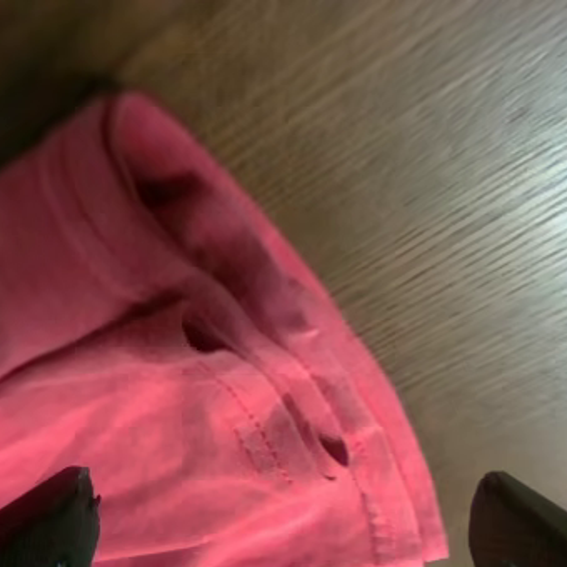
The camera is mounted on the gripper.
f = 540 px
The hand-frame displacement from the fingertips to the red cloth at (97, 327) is 0.05 meters to the left, 0.01 meters up and 0.05 meters forward.
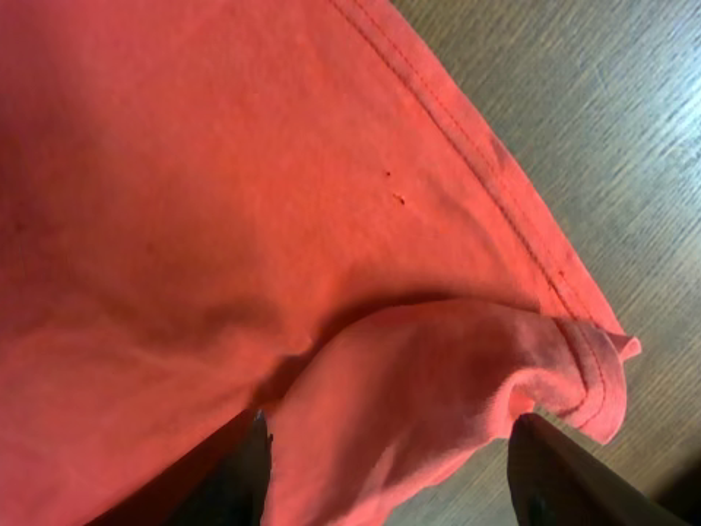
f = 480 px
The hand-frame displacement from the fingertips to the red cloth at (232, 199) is 0.06 meters to the left, 0.01 meters up and 0.11 meters forward.
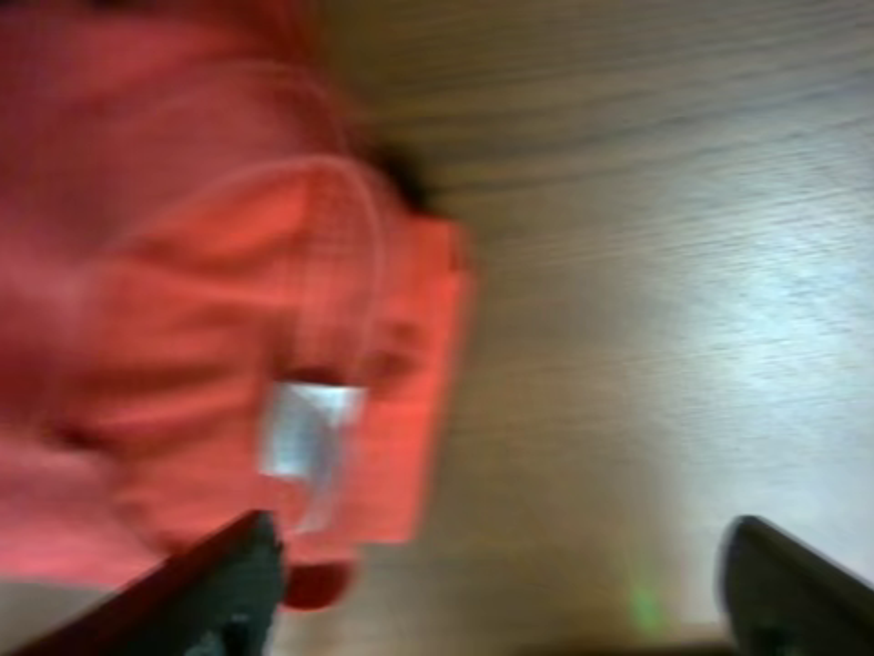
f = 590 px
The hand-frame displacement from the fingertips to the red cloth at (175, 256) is 0.09 meters to the left, 0.02 meters up and 0.08 meters forward.
